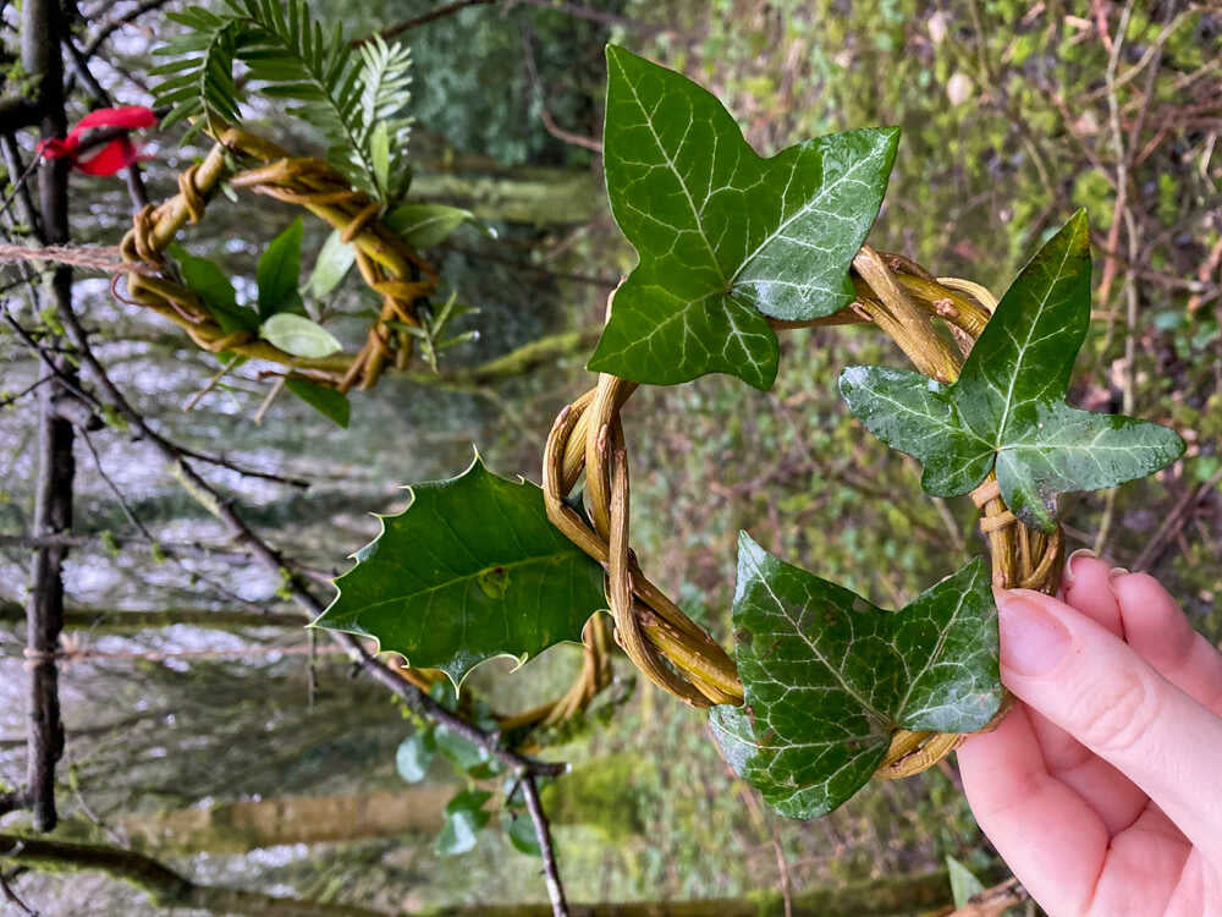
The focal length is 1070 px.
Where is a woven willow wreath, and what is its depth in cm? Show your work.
Location: (660, 616)
Opposite edges: (609, 583), (994, 305)
Apparent size = √((994 - 609)² + (583 - 305)²) = 475 px
Physical size ≈ 8.0 cm
Depth = focal length × physical size / apparent size = 1070 × 8.0 / 475 = 18.0 cm
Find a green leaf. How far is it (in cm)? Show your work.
Location: (722, 229)
Opposite edges: (710, 94), (725, 371)
Apparent size = √((725 - 710)² + (371 - 94)²) = 277 px
Physical size ≈ 4.4 cm
Depth = focal length × physical size / apparent size = 1070 × 4.4 / 277 = 17.0 cm
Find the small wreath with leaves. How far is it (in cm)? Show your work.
Location: (727, 316)
Opposite edges: (458, 682), (1082, 224)
Apparent size = √((1082 - 458)² + (682 - 224)²) = 774 px
Physical size ≈ 12.7 cm
Depth = focal length × physical size / apparent size = 1070 × 12.7 / 774 = 17.6 cm
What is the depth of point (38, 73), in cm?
25.6
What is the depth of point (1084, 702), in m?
0.18
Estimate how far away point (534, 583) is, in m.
0.19
